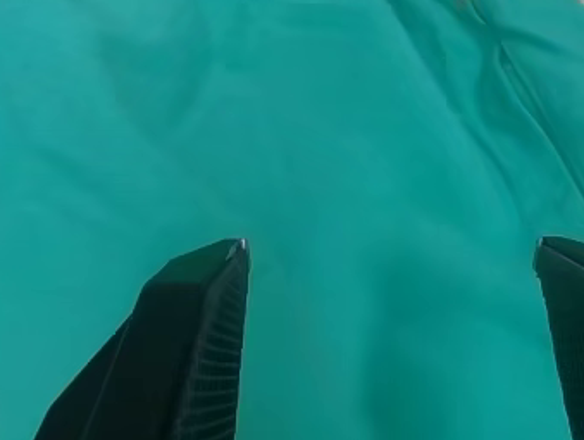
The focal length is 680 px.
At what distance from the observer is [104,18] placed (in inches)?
7.54

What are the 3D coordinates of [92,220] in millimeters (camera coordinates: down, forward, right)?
(0, 167, -48)

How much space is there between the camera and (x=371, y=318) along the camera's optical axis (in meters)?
0.158

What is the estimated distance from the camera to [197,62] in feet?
0.628

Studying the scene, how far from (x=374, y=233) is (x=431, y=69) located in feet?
0.236

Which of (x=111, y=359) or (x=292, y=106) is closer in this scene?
(x=111, y=359)

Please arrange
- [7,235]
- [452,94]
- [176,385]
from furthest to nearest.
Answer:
[452,94] → [7,235] → [176,385]

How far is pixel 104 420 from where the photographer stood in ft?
0.218

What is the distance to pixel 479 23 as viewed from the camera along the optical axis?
21.7 cm

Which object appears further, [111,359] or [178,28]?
[178,28]

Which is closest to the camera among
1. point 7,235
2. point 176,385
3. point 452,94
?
point 176,385

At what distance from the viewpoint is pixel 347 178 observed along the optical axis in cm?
18.1

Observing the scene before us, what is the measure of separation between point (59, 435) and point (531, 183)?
15.8cm

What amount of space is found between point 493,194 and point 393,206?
0.033 metres

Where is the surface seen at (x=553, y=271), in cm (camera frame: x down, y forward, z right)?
(0.8, 9.8, 3.8)

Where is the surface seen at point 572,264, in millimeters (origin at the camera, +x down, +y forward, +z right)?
(6, 90, 38)

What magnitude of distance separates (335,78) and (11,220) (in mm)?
94

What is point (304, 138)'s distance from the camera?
18.6cm

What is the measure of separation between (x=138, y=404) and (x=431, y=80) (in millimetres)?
165

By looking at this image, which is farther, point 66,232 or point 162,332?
point 66,232

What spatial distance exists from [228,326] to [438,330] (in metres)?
0.081

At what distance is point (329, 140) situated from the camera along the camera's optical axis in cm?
18.7

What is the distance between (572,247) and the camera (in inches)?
3.81
